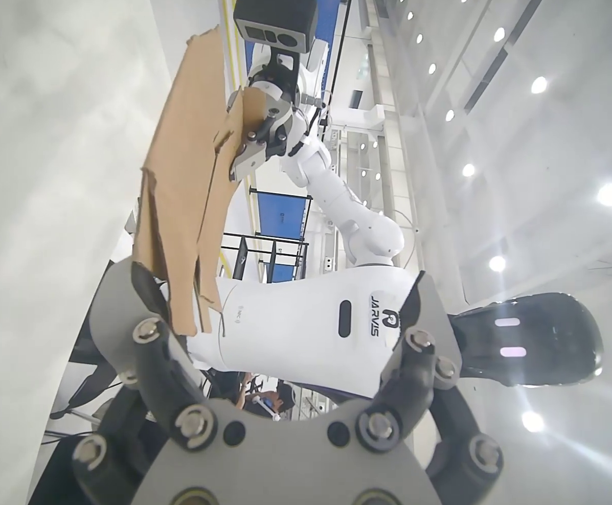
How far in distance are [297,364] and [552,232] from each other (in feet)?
13.669

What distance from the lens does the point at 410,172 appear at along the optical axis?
17.942 feet

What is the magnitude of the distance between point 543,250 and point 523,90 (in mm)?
2262

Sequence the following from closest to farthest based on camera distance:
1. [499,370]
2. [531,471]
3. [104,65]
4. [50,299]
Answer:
[50,299]
[104,65]
[499,370]
[531,471]

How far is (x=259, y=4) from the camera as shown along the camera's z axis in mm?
192

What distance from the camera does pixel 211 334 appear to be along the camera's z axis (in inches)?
19.85

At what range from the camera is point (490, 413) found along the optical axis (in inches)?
135.83

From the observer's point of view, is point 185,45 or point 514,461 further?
point 514,461

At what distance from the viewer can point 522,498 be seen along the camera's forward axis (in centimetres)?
283.8

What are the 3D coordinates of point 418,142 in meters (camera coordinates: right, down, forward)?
(2.350, -2.291, 5.247)

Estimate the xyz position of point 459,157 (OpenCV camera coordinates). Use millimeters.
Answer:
(2727, -1680, 4444)

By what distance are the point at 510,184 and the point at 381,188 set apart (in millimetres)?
2693

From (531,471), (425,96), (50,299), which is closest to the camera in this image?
(50,299)

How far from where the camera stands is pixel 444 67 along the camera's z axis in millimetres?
4615

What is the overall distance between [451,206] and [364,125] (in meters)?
2.870

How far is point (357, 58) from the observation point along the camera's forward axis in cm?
570.4

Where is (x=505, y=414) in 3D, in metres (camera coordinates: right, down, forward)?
(2.769, 2.228, 3.244)

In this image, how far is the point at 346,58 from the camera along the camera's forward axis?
5692 millimetres

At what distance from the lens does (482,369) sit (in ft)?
1.475

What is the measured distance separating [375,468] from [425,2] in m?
7.629

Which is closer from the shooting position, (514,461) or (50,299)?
(50,299)

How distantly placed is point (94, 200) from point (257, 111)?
320mm

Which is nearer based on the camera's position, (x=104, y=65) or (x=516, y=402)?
(x=104, y=65)
